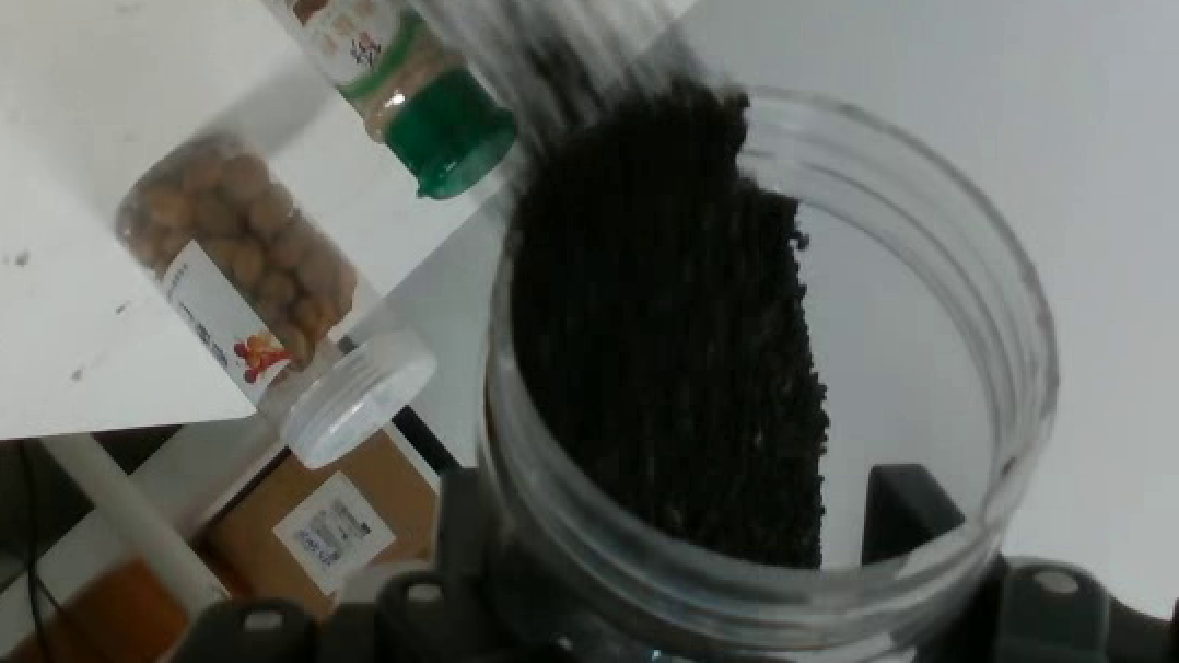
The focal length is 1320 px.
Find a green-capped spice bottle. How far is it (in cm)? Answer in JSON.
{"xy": [366, 29], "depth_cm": 39.1}
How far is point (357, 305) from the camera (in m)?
0.491
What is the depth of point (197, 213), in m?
0.486
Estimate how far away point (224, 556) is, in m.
1.419
